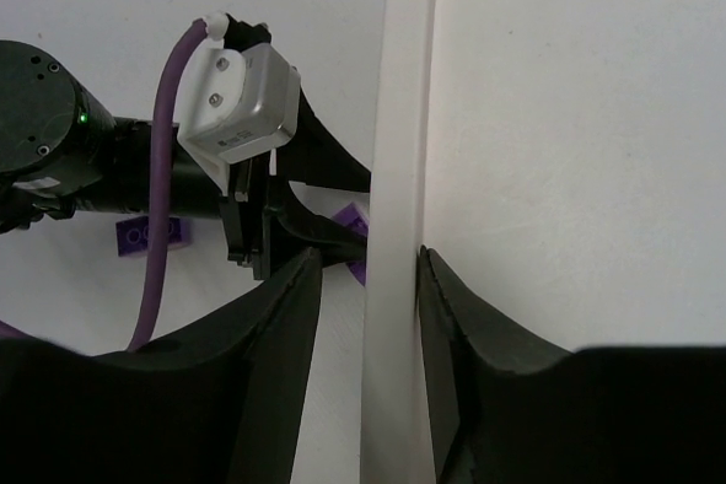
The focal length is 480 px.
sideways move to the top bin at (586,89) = 2.6 inches right
